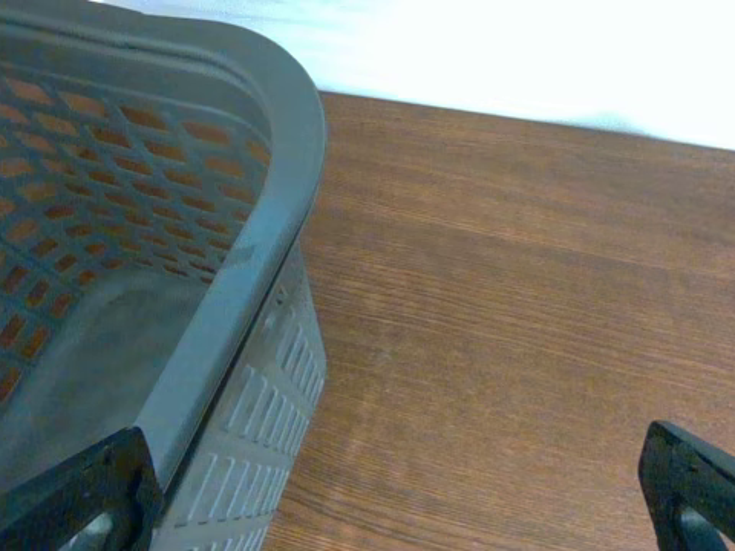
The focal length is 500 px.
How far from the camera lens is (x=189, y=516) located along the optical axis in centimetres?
19.7

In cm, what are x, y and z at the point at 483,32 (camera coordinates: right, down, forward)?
(10.8, -22.6, 45.6)

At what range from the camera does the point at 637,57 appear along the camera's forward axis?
16.73 inches

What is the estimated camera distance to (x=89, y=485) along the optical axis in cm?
8.0

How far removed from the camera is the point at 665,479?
84mm

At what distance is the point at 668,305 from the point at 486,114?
0.888ft

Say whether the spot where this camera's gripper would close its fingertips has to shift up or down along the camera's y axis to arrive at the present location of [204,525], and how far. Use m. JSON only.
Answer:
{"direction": "down", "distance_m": 0.075}

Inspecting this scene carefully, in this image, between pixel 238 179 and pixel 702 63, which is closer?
pixel 238 179

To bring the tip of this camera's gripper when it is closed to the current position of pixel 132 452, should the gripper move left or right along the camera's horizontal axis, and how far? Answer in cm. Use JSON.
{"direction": "left", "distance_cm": 4.7}

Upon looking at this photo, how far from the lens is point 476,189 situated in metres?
0.494

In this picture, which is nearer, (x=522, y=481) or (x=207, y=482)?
(x=207, y=482)

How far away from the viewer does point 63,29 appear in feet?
0.725

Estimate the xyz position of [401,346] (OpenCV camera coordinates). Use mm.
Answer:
(31, 62, 432)

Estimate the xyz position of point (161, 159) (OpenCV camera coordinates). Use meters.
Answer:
(-0.116, -0.065, 0.287)

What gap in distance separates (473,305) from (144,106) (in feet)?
0.988

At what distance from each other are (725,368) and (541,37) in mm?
326

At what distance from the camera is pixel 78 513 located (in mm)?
78

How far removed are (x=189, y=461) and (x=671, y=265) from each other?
0.441m

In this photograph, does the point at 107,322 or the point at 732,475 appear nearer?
the point at 732,475

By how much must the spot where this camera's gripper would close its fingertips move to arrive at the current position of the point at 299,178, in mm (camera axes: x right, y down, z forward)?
(-27, -66, 71)

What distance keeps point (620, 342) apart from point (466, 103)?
29.7cm

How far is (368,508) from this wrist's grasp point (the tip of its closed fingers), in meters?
0.317

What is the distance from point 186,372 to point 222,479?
0.114 meters

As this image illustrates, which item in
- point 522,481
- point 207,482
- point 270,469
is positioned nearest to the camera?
point 207,482

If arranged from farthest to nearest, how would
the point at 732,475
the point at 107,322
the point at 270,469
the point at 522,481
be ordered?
the point at 107,322 > the point at 522,481 > the point at 270,469 > the point at 732,475

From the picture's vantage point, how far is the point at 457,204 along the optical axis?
1.607 ft

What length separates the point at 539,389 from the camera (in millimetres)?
399
